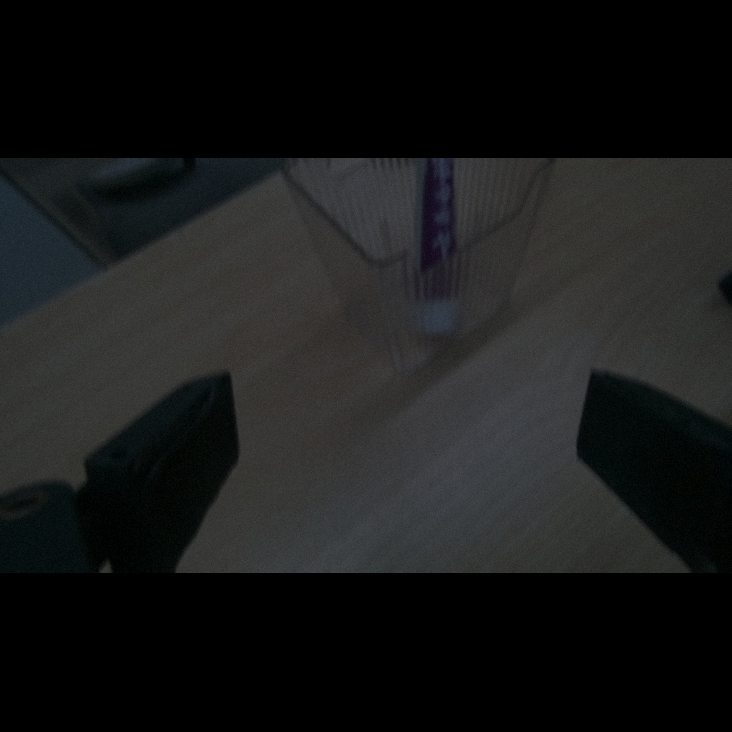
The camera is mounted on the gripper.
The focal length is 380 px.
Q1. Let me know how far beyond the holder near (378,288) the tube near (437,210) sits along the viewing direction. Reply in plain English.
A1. 34 mm behind.

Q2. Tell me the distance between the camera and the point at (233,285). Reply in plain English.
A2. I'd say 320 mm.

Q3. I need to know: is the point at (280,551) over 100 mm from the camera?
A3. yes

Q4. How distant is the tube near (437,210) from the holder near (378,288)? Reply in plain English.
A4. Just about 69 mm.

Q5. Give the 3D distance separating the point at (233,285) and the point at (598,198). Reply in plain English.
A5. About 309 mm, straight-line.

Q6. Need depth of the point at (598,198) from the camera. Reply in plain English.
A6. That's 301 mm.

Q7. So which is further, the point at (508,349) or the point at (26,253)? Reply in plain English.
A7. The point at (26,253), by depth.

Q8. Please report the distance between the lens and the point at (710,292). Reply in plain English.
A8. 241 mm or so.

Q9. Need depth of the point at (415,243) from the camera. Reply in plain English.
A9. It's about 233 mm away.

